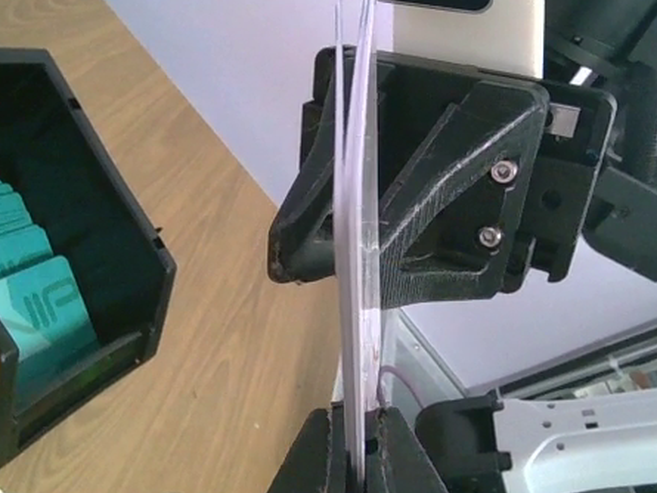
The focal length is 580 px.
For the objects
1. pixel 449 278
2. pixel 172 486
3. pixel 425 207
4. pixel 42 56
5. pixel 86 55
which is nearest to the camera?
pixel 425 207

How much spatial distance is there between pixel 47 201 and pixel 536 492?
369 mm

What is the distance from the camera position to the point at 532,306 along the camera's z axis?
0.733 m

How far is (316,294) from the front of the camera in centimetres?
61.3

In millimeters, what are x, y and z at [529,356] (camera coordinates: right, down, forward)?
(275, 150, 782)

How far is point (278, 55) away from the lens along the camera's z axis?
57.5cm

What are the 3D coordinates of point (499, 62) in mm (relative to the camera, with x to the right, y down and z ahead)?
(53, -57, 175)

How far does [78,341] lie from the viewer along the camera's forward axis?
1.106 ft

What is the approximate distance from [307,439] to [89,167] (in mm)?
286

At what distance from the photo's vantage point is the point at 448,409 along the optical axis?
0.451 metres

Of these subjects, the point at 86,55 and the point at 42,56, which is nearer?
the point at 42,56

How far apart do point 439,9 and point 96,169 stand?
225 mm

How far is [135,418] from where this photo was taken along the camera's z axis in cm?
36.2

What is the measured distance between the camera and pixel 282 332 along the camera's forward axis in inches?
20.89

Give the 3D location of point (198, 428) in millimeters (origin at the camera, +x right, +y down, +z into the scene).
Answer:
(-88, 124, 401)

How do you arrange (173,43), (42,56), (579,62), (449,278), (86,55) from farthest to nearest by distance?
(173,43) → (86,55) → (42,56) → (579,62) → (449,278)

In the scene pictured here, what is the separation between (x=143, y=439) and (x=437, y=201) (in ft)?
0.961

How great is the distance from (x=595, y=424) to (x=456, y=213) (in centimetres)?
30.0

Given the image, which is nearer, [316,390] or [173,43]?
[316,390]

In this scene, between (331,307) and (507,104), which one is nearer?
(507,104)

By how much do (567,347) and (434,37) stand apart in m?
0.679

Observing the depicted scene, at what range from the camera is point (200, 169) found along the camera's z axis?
53.5 centimetres

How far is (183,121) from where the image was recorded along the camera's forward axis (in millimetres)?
546
